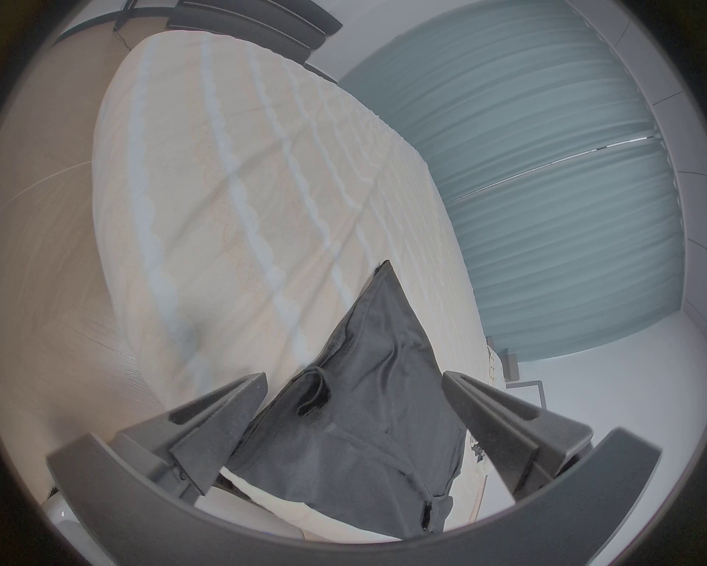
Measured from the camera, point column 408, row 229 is 0.422 metres away.
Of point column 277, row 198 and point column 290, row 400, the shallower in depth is point column 290, row 400.
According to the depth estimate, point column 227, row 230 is 0.124 metres from the camera.
